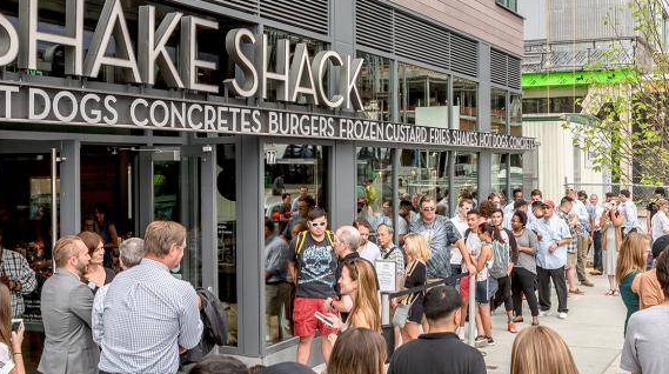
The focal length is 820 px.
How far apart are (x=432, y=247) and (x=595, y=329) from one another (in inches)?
139

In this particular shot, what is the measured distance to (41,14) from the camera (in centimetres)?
719

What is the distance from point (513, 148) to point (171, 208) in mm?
10672

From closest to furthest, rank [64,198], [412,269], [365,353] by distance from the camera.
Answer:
[365,353] → [64,198] → [412,269]

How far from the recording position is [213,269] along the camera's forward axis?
9.65 m

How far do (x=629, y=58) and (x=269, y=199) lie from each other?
24.0ft

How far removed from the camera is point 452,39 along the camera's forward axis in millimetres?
15798

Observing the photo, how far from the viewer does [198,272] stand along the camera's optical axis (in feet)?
31.8

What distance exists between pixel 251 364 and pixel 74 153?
3.48 m

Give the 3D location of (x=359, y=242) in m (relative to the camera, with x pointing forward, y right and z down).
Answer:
(8.98, 0.27, 0.61)

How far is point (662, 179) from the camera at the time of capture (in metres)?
12.5

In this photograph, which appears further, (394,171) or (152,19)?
(394,171)

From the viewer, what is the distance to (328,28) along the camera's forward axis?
11375 millimetres

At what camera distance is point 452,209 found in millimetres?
16078

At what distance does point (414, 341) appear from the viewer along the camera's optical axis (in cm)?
464

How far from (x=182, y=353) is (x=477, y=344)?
638 cm

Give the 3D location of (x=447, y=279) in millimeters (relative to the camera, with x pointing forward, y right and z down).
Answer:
(10336, 1424, 1165)

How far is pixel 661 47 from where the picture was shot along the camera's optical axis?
40.3 feet

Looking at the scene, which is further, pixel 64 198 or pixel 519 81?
pixel 519 81

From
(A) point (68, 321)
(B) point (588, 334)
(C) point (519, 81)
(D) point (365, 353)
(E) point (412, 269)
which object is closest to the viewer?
(D) point (365, 353)

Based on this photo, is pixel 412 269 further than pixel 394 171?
No

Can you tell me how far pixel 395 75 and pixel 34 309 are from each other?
731 centimetres

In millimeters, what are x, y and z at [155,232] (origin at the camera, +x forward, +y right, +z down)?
(5477, -1195, 303)
